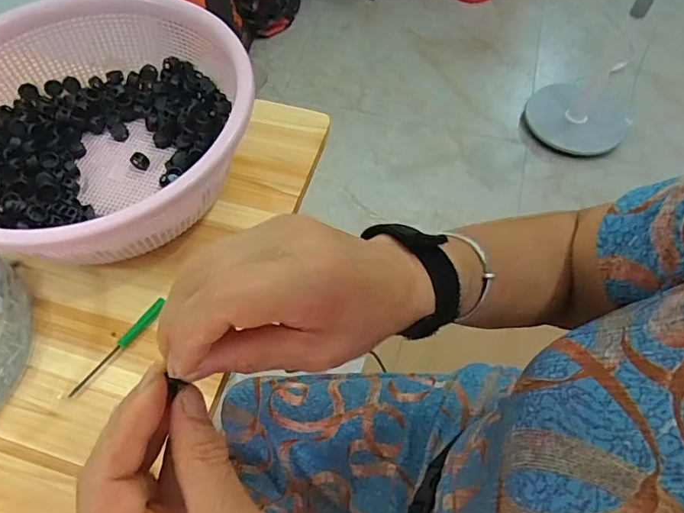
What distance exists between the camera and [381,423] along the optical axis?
1.856 ft

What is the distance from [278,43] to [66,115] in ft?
4.860

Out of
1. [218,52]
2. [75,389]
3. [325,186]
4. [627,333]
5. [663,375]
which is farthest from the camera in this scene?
[325,186]

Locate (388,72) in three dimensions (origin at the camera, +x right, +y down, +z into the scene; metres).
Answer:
(0.158, -0.637, 1.703)

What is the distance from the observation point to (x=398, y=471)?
51.8 cm

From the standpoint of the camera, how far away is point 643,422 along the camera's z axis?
0.208 metres

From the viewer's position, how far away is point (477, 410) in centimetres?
50.7

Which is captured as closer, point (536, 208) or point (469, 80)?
point (536, 208)

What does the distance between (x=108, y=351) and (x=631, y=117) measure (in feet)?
5.646

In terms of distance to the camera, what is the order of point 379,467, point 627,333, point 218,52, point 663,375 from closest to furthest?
1. point 663,375
2. point 627,333
3. point 218,52
4. point 379,467

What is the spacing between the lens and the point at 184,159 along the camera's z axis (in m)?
0.445

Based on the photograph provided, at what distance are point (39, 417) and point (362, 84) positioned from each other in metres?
1.599

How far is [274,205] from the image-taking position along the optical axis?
45.9cm

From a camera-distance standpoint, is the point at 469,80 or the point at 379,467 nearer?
the point at 379,467

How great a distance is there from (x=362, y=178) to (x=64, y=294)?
1.162 m

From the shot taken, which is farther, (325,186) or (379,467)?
(325,186)

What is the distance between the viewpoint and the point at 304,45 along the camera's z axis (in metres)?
1.807

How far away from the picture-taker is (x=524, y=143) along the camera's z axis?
1527 mm

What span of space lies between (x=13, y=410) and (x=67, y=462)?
0.063m

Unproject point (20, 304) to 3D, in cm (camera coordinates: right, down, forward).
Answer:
(-26.6, 4.0, 39.0)

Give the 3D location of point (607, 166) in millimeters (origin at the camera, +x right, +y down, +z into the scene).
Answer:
(803, -276, 1531)

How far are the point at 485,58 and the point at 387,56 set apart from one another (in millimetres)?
358

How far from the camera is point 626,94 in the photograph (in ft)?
5.318
